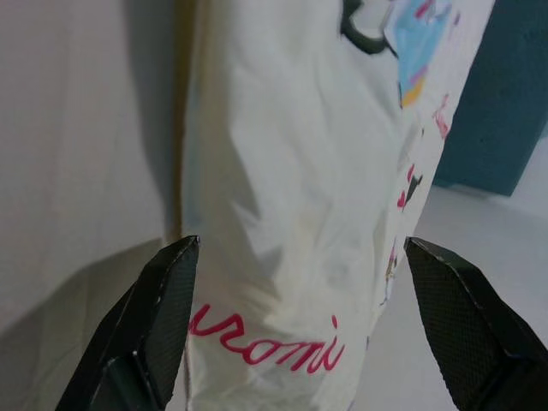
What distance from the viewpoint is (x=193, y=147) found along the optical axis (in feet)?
0.318

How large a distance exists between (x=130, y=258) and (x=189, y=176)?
0.035m

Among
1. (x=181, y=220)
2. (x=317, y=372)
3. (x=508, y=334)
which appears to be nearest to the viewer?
(x=508, y=334)

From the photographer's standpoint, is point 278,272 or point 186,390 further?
point 186,390

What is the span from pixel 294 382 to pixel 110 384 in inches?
5.69

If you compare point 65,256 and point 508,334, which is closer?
point 508,334

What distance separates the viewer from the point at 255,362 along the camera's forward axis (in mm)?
163

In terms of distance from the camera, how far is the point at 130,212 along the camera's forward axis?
0.347 feet

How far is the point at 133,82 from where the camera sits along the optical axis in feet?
0.295

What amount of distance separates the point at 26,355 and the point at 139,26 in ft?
0.298

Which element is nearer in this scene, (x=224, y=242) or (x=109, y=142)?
(x=109, y=142)

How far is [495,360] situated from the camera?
69 millimetres

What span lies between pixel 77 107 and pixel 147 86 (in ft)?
0.065

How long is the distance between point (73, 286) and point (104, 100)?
0.052m

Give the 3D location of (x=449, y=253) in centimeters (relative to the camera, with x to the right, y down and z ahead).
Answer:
(5.6, 1.5, 11.2)

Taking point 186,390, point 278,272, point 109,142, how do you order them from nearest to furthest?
point 109,142 → point 278,272 → point 186,390

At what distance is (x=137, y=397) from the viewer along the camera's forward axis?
71mm

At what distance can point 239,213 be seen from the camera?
113mm

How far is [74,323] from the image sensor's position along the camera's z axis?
103mm

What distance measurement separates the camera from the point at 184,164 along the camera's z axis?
0.332 feet

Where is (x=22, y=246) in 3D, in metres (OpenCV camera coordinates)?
(-0.059, 0.010, 0.082)

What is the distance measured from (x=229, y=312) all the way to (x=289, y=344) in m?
0.054

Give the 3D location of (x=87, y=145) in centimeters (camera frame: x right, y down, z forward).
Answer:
(-4.7, -1.5, 8.6)
